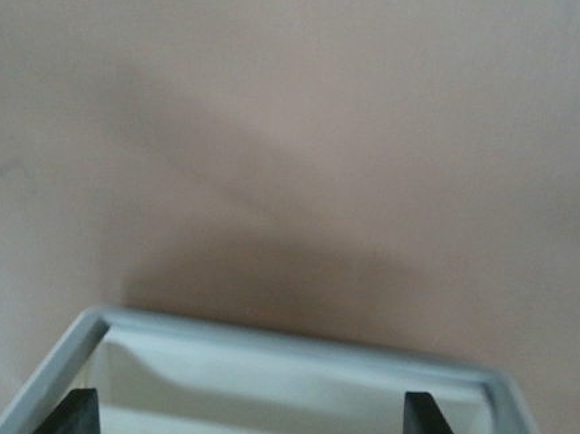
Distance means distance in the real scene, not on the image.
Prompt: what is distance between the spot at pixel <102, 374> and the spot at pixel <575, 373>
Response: 12.0 inches

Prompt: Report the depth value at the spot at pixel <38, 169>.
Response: 12.7 inches

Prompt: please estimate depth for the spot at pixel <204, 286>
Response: 13.4 inches

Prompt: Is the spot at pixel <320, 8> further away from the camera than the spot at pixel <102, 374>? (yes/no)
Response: no

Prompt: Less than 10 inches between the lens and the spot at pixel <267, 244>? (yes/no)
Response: no

